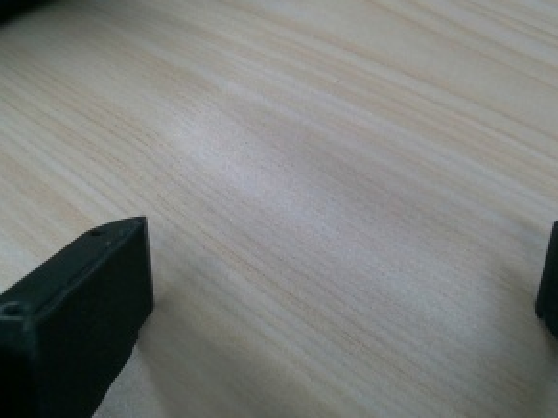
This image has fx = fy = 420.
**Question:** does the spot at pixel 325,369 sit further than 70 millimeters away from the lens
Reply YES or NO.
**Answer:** YES.

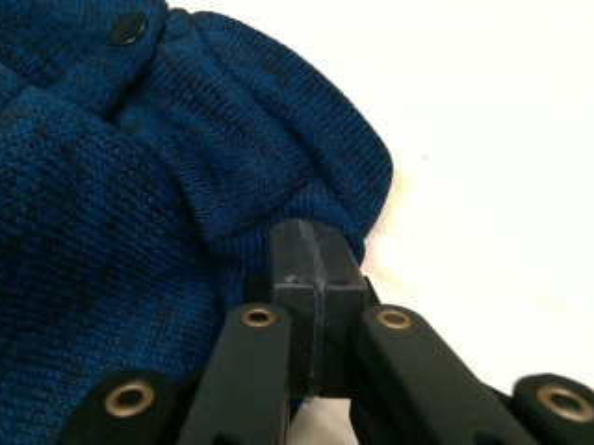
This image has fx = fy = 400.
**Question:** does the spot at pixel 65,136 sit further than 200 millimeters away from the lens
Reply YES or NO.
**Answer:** NO.

